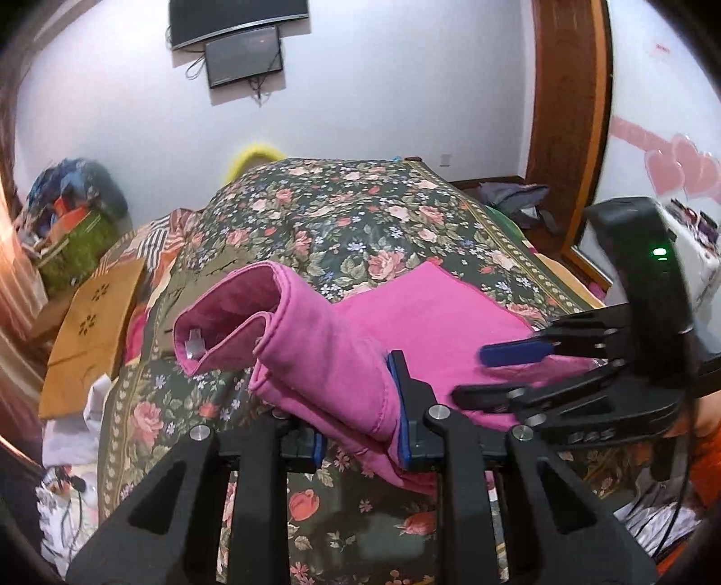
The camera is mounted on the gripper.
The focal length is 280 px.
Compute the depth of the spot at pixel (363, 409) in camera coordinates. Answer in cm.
approx. 8.1 cm
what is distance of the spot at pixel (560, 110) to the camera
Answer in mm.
approx. 1327 mm
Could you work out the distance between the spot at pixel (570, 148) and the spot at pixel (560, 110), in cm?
approx. 31.8 cm
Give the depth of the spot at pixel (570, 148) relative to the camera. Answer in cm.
approx. 140.8 cm
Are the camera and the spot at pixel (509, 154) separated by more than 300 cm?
no
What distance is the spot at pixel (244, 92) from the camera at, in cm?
approx. 110.2 cm
